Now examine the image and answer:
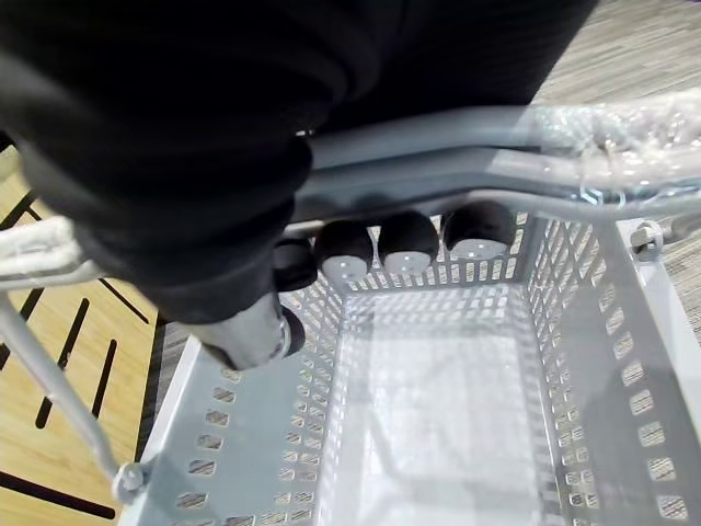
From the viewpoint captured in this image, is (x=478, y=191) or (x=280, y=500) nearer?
(x=478, y=191)

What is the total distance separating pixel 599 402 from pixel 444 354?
0.174 meters

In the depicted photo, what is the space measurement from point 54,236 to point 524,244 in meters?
0.333

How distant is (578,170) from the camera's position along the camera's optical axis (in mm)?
73

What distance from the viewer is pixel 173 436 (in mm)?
179

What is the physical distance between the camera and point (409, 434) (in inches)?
13.18

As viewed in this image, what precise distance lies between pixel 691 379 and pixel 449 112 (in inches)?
5.49

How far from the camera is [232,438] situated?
220 mm

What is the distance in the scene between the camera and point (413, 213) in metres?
0.092

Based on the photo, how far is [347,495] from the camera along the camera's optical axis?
0.320 meters

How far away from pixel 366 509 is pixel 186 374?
0.231m

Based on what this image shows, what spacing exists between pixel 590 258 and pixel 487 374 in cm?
18.4

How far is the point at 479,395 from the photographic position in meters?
0.334

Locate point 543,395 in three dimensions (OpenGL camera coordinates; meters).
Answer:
(0.191, -0.113, -0.313)

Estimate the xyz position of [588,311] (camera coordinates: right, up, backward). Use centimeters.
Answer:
(15.3, -2.2, -20.4)

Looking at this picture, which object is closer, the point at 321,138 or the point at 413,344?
the point at 321,138

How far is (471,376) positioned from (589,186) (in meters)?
0.309

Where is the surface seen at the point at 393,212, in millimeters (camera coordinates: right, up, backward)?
(15, 18, -93)

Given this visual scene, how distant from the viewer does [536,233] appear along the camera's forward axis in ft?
0.928

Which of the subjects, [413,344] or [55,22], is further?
[413,344]

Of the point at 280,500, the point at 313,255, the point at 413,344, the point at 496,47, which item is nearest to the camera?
the point at 496,47

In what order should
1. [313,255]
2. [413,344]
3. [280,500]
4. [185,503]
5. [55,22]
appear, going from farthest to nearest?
[413,344] → [280,500] → [185,503] → [313,255] → [55,22]

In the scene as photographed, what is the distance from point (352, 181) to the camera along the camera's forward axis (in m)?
0.085
